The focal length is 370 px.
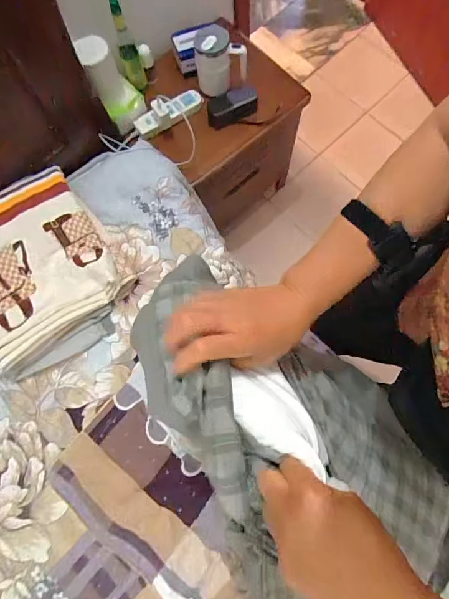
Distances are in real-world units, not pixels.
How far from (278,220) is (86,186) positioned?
34.73 inches

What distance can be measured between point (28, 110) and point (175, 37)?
457mm

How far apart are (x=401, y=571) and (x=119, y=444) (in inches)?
22.98

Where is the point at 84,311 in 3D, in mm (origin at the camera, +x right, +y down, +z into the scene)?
(-280, 23, 756)

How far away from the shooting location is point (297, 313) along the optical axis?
15.38 inches

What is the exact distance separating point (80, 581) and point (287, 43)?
2072 mm

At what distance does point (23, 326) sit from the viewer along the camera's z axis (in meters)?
0.744

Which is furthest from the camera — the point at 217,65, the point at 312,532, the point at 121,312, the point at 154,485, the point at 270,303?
the point at 217,65

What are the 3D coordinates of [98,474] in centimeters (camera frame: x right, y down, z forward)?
(-23.9, 33.1, 73.0)

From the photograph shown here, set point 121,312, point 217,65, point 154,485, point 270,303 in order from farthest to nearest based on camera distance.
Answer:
point 217,65, point 121,312, point 154,485, point 270,303

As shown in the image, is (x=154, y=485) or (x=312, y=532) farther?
(x=154, y=485)

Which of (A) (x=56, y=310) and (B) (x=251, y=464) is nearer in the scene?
(B) (x=251, y=464)

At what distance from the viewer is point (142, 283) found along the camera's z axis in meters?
0.807

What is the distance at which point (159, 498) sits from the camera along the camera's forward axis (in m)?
0.709

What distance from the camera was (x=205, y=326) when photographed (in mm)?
351

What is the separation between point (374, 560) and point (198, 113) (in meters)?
1.025

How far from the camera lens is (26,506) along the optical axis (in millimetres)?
736

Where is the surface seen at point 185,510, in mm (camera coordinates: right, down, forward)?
(-70, 385, 700)

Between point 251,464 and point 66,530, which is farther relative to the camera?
point 66,530

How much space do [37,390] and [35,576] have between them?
329 millimetres

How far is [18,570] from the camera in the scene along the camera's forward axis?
713 millimetres

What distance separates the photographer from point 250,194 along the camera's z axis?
4.624 ft

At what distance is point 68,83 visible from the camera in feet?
2.660
